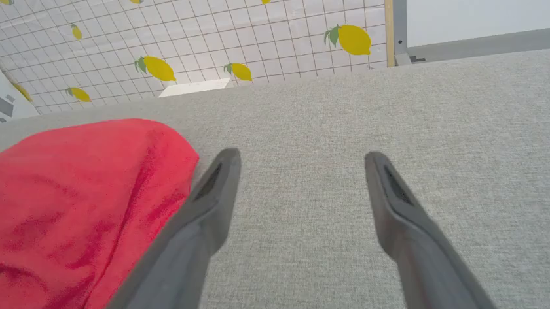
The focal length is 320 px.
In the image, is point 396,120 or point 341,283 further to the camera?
point 396,120

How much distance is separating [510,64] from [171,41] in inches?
33.45

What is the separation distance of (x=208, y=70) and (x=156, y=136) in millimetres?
748

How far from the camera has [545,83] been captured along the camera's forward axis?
268 millimetres

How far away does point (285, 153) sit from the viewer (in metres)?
0.27

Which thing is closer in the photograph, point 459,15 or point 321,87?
point 321,87

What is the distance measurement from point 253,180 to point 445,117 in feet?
0.54

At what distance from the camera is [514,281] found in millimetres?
155

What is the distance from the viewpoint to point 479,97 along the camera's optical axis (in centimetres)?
27.1

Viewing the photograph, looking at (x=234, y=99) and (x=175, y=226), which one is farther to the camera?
(x=234, y=99)

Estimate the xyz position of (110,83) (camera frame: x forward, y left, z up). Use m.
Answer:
(1.069, 0.540, 0.236)

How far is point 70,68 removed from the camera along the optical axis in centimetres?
105.3

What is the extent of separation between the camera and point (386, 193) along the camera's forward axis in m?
0.09

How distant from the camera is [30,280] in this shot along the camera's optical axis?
0.17 m

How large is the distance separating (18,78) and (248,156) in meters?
1.24

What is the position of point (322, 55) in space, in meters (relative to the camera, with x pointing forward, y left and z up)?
(0.867, -0.132, 0.272)

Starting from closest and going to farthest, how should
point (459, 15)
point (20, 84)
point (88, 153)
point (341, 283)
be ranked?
point (341, 283) → point (88, 153) → point (459, 15) → point (20, 84)

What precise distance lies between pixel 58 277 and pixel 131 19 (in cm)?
89.5

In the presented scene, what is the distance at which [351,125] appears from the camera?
10.96 inches

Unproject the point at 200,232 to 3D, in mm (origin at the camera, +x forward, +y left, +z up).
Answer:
(77, 17, -18)

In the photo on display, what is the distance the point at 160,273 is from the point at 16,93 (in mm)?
1457

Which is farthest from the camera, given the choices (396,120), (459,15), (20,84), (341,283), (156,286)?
(20,84)

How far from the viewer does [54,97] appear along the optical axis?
3.792 feet
